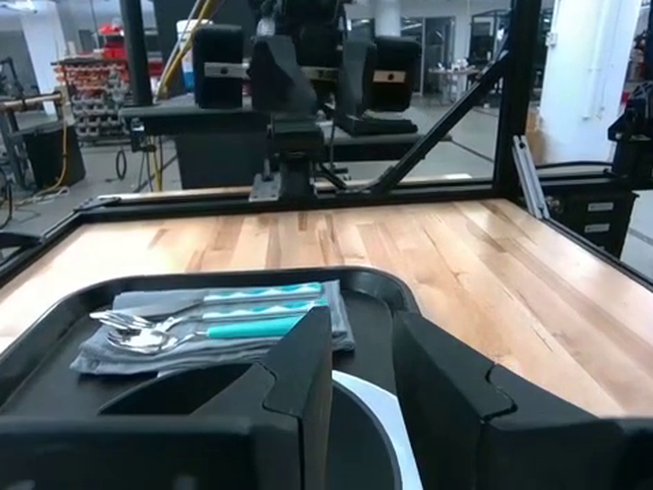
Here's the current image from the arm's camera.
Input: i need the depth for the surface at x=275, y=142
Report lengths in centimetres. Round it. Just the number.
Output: 69
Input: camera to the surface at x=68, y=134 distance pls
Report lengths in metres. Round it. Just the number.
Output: 3.52
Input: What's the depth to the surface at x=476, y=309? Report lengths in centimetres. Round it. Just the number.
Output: 43
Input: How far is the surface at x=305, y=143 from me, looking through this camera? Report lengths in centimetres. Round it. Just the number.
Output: 70
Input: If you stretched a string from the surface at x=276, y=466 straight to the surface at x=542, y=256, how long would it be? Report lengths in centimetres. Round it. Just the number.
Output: 56
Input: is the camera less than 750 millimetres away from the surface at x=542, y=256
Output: Yes.
